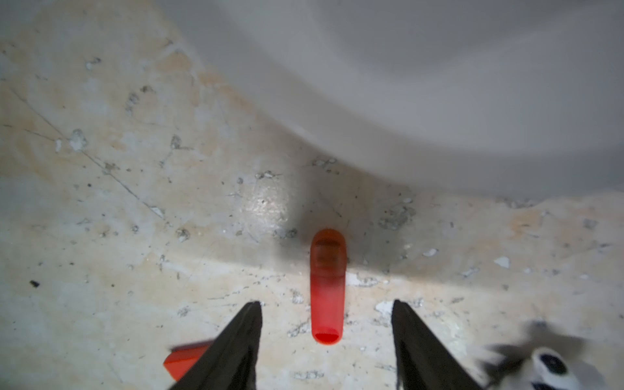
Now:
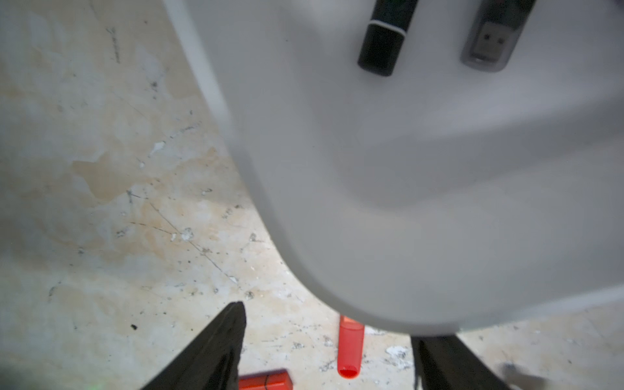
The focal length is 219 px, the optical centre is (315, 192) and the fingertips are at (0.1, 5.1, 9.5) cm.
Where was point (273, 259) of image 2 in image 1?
[210, 177]
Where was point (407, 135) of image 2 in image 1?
out of view
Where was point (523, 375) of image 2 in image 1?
[555, 335]
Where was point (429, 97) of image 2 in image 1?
out of view
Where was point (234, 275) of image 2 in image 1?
[157, 205]
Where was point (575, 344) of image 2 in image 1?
out of view
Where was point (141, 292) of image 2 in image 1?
[33, 234]
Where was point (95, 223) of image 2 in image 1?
out of view
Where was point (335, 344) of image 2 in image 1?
[306, 300]
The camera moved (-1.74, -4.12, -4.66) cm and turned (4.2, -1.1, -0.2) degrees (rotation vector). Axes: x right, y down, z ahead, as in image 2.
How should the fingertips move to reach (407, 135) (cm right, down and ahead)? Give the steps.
In image 1: out of view, so can't triangulate
Depth by eye ~ 11.7 cm
Right of the camera ~ 4.9 cm
Down from the camera ~ -2.8 cm
From the fingertips = (right, down, depth) - fingertips = (4.9, -2.8, 11.7) - (0.1, 5.1, 9.5) = (4.8, -7.9, 2.2) cm
If I closed now, would that point be between the fingertips? no
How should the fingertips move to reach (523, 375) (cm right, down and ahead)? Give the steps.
In image 1: (555, 335)
Lens distortion: small
With the camera's turn undone = (555, 335) rotated by (-4.2, 1.1, 0.2) degrees = (577, 364)
Parallax in x = 577 - 523 = 54 px
Pixels from centre = 577 - 315 = 262 px
Depth = (focal length * move right - pixels from centre * move ahead) / parallax = (219 * (-1.74) - 262 * (-4.66)) / 54 = (-381.06 - (-1220.92)) / 54 = 839.86 / 54 = 15.6 cm
Right of the camera ~ 14.8 cm
Down from the camera ~ 12.3 cm
From the fingertips = (right, down, depth) - fingertips = (14.8, 12.3, 15.6) - (0.1, 5.1, 9.5) = (14.7, 7.2, 6.1) cm
If I closed now, would that point be between the fingertips? no
